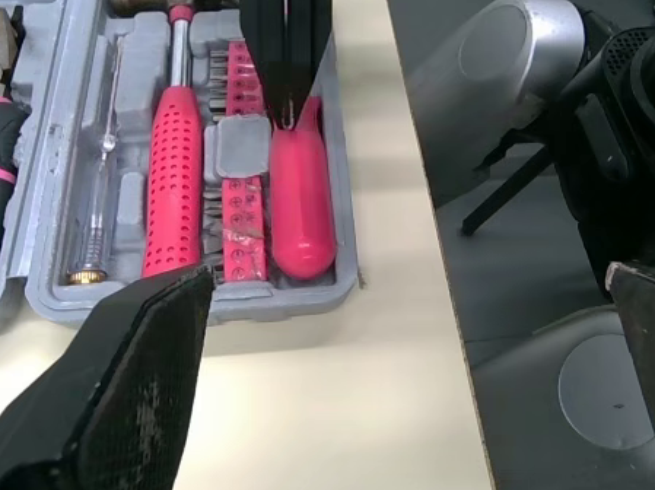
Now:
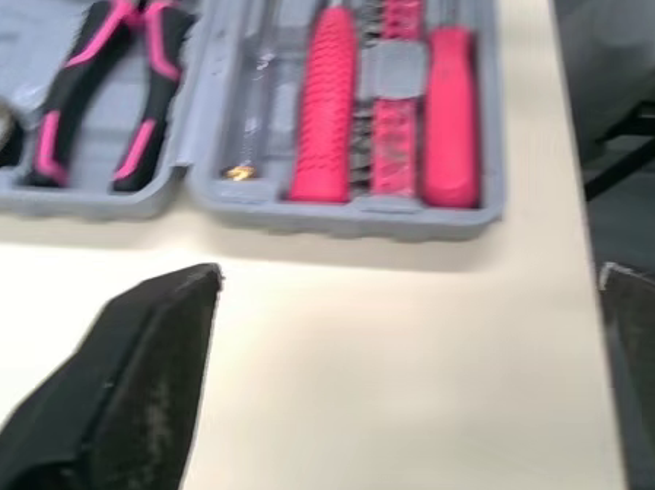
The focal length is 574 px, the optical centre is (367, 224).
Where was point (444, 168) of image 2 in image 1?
[296, 243]
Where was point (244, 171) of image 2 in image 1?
[90, 273]
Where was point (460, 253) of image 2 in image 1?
[323, 325]
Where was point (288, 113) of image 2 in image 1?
[135, 202]
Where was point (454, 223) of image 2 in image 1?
[308, 302]
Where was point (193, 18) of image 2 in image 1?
[23, 112]
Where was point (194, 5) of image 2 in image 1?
[24, 98]
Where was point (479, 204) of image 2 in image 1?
[333, 278]
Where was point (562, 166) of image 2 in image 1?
[418, 222]
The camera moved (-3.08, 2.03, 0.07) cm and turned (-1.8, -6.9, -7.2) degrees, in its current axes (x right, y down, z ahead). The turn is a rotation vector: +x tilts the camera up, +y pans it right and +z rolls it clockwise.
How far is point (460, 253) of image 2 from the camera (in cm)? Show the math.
In image 1: (323, 325)
Lens distortion: small
Without the rotation = (323, 325) rotated by (1.8, 6.9, 7.2) degrees = (381, 304)
Disparity in x = 381 - 460 = -79 px
Pixels from centre = 381 - 367 = 14 px
Depth = (focal length · move right - pixels from centre · move ahead) / disparity = (574 · (-3.08) - 14 · 0.07) / (-79) = (-1767.92 - 0.98) / (-79) = -1768.9 / (-79) = 22.4 cm
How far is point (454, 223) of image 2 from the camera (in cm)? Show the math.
In image 1: (308, 302)
Lens distortion: small
Without the rotation = (308, 302) rotated by (1.8, 6.9, 7.2) degrees = (369, 280)
Disparity in x = 369 - 454 = -85 px
Pixels from centre = 369 - 367 = 2 px
Depth = (focal length · move right - pixels from centre · move ahead) / disparity = (574 · (-3.08) - 2 · 0.07) / (-85) = (-1767.92 - 0.14) / (-85) = -1768.06 / (-85) = 20.8 cm
